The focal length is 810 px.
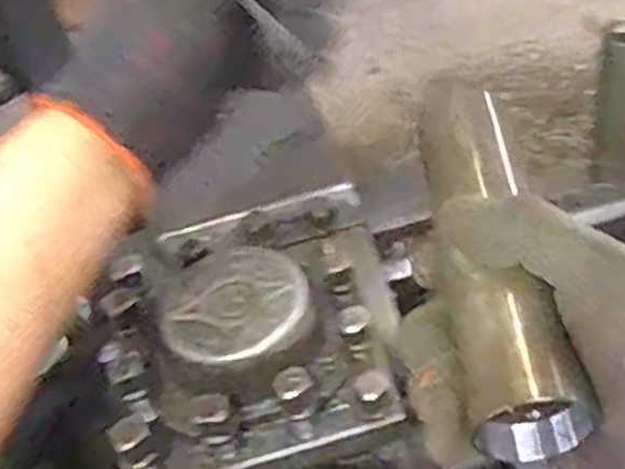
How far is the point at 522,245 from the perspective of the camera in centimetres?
28.7

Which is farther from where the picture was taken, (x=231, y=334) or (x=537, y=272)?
(x=231, y=334)

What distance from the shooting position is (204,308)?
477mm

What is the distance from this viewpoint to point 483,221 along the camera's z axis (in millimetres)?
294

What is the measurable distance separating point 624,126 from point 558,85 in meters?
0.71

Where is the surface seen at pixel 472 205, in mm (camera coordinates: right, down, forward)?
(60, -11, 299)

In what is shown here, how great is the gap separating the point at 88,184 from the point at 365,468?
25.6 cm

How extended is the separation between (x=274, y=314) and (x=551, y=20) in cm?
234.7

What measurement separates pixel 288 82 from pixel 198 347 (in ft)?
0.51

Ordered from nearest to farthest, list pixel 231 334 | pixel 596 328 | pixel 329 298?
pixel 596 328 < pixel 231 334 < pixel 329 298

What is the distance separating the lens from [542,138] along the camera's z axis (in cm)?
124.6

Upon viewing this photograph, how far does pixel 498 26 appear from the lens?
2606 millimetres

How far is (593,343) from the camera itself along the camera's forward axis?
0.28 metres

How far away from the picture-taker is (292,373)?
1.438ft

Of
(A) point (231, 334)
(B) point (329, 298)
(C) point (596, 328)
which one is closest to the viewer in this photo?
(C) point (596, 328)

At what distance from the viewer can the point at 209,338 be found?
46.6cm

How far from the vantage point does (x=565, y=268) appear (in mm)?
283

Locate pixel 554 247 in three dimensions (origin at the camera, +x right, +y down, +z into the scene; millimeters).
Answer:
(87, 5, 284)

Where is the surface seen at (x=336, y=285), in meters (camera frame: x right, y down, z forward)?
(0.015, 0.031, 0.508)

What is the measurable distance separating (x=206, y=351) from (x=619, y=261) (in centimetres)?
25.2

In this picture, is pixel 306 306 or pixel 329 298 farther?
pixel 329 298

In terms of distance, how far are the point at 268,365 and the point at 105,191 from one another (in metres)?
0.14
